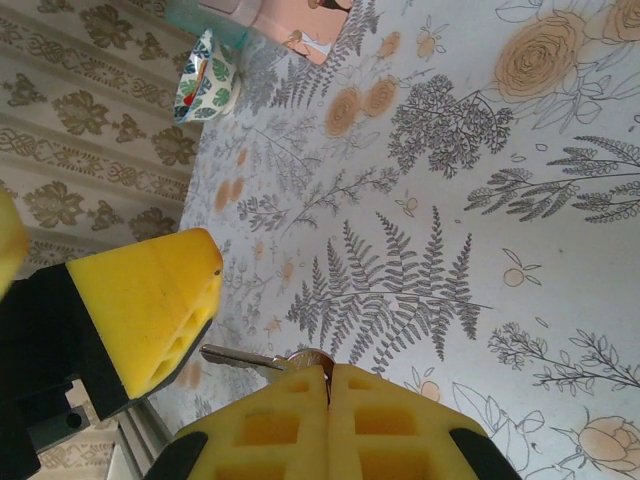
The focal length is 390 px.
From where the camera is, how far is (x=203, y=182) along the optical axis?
0.532m

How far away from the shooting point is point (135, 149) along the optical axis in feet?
2.022

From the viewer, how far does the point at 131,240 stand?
61.3 cm

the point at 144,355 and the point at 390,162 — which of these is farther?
the point at 390,162

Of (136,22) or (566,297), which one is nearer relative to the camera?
(566,297)

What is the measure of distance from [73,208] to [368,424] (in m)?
0.626

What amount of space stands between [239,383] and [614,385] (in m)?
0.271

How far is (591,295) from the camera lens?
141 mm

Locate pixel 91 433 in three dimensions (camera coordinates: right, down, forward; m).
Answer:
(-0.347, 0.291, 0.579)

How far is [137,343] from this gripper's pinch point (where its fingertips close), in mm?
78

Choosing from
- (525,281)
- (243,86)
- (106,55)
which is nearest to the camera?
(525,281)

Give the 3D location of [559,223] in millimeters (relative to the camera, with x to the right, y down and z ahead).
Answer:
(95, -7, 156)

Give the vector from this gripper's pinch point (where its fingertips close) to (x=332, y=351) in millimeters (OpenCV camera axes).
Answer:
(5, 35, 153)

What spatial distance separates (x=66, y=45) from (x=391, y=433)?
2.289ft

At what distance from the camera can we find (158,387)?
0.150 metres

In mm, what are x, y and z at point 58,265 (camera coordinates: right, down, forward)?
(-100, 10, 146)

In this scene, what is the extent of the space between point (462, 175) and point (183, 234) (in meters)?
0.139

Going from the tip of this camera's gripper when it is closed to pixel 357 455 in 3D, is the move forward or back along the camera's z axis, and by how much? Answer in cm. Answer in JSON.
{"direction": "back", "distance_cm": 3.6}

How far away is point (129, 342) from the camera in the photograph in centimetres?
13.6

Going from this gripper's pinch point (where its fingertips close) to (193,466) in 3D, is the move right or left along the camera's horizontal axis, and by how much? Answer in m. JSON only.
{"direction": "left", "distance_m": 0.020}

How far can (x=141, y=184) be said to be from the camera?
621 mm

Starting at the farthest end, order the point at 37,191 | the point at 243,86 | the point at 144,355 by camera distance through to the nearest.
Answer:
the point at 37,191
the point at 243,86
the point at 144,355

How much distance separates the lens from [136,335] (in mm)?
135

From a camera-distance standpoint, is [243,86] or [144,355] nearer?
[144,355]

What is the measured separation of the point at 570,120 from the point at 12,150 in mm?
643

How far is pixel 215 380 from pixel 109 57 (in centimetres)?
52.1

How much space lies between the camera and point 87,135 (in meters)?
0.577
